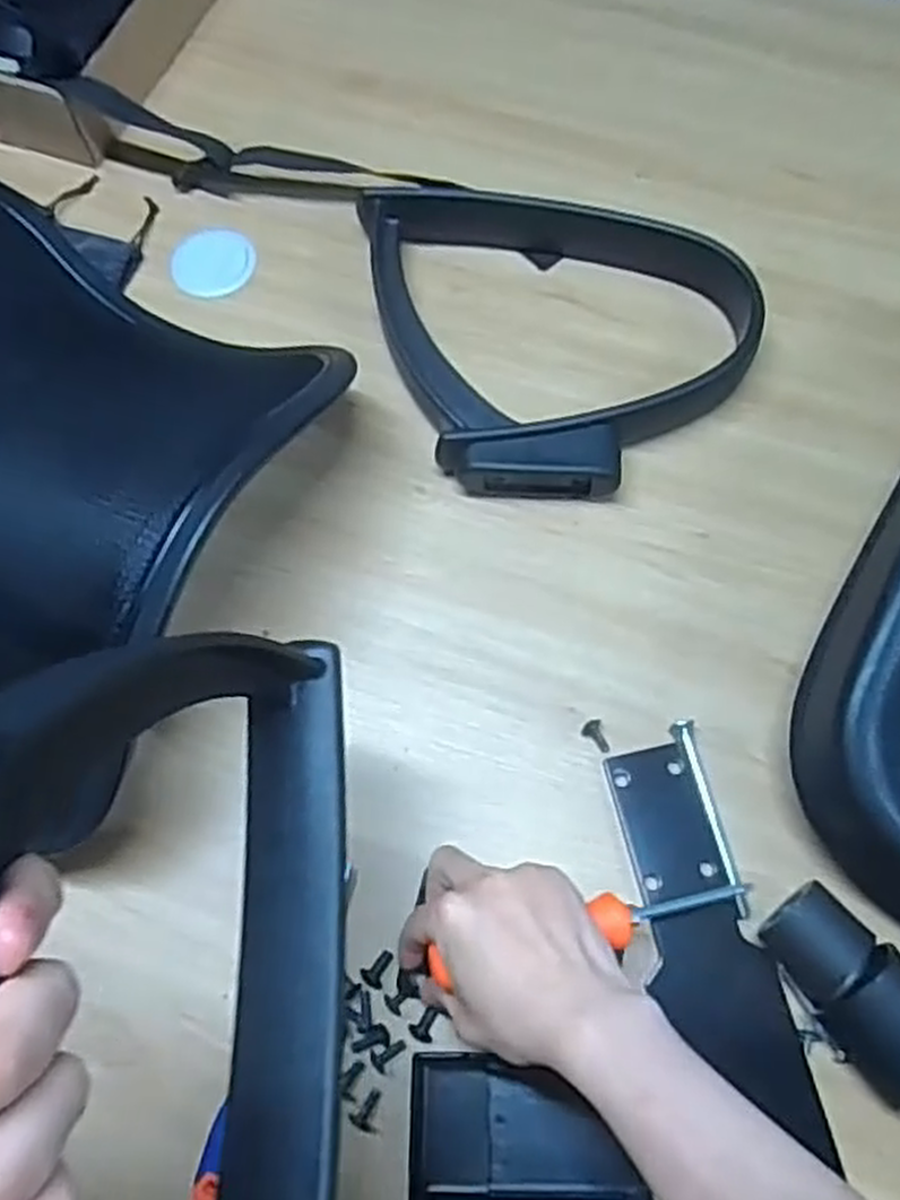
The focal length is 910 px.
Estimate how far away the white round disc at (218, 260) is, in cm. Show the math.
Endpoints: (169, 264), (256, 264)
Real size ≈ 7.0 cm
Size in the image = 256 − 169 = 87 px
Distance from the camera = focal length × real size ÷ size in the image = 910 × 7.0 ÷ 87 = 73.2 cm
